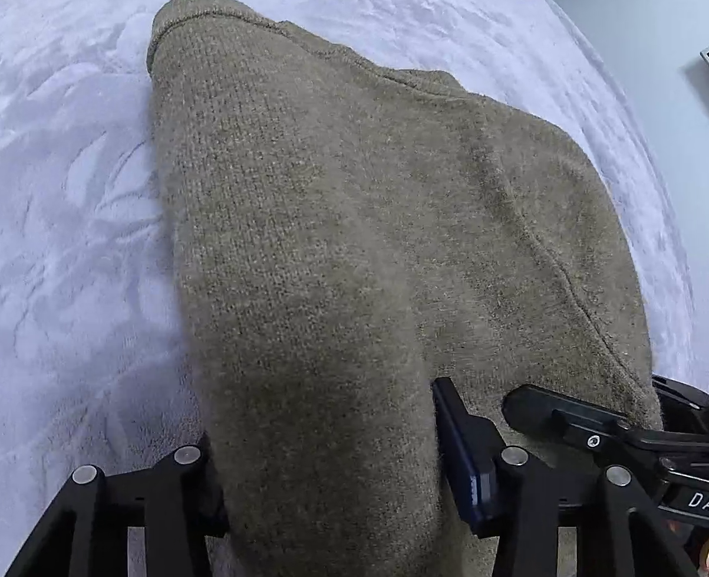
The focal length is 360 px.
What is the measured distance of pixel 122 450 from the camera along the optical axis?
0.100 meters

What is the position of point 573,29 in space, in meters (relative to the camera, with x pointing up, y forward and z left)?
(0.546, 0.516, -0.464)

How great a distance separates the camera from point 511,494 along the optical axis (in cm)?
6.6

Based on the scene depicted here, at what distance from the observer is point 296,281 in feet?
0.252

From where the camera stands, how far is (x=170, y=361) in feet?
0.382

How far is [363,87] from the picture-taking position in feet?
0.482

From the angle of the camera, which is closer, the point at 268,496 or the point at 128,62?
the point at 268,496

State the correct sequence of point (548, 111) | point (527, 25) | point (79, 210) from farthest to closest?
point (527, 25) → point (548, 111) → point (79, 210)

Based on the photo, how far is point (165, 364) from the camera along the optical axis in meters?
0.115

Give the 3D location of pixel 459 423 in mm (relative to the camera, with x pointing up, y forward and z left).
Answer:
(-34, 85, -27)

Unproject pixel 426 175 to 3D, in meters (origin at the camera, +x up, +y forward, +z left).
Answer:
(0.048, 0.146, -0.030)

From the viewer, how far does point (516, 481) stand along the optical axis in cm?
6.7

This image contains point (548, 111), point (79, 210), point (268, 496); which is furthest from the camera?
point (548, 111)

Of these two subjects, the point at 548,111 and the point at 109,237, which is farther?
the point at 548,111

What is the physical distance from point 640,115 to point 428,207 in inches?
28.36

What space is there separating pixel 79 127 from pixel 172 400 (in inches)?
4.94

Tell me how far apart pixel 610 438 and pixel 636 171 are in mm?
438

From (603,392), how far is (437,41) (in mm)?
264

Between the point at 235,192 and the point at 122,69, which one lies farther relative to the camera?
the point at 122,69

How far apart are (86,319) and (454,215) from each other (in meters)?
0.150

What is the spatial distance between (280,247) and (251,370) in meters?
0.027

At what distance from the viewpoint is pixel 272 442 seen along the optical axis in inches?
2.60

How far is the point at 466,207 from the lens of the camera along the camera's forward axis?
14.7 cm
